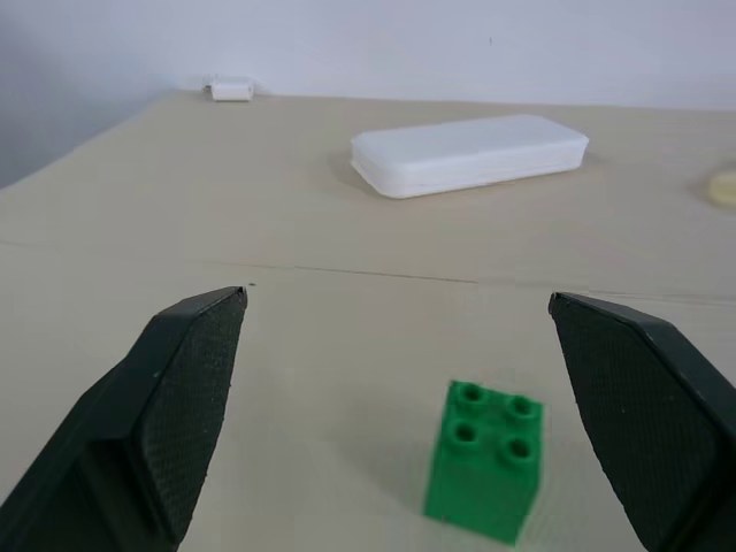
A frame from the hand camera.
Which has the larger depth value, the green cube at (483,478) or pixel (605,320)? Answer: The green cube at (483,478)
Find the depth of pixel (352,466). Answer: 0.174 m
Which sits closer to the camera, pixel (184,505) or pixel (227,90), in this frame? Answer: Pixel (184,505)
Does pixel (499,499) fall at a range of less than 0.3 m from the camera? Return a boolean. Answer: True
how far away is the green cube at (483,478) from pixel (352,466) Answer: 0.055 m
